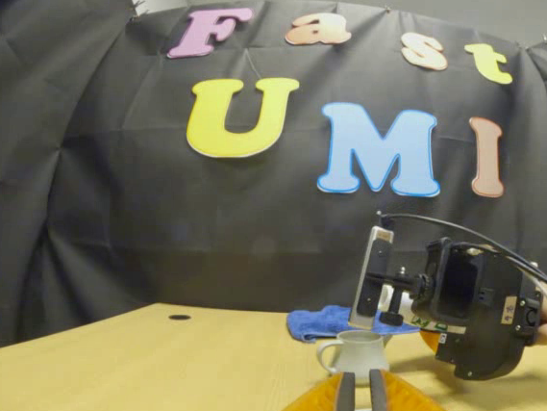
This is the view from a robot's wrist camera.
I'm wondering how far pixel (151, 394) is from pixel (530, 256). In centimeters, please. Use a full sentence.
The distance separating pixel (530, 256) and pixel (151, 394) is roughly 112.3cm.

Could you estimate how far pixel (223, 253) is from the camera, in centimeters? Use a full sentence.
From the viewpoint of this photo, pixel (223, 253) is 88.5cm away.

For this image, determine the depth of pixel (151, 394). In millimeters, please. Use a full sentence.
Seen from the camera, pixel (151, 394) lies at a depth of 310mm.

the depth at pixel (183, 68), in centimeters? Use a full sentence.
Pixel (183, 68) is at a depth of 99.2cm.

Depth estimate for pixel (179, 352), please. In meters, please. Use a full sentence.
Pixel (179, 352) is at a depth of 0.486m.

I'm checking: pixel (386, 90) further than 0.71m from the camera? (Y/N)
Y

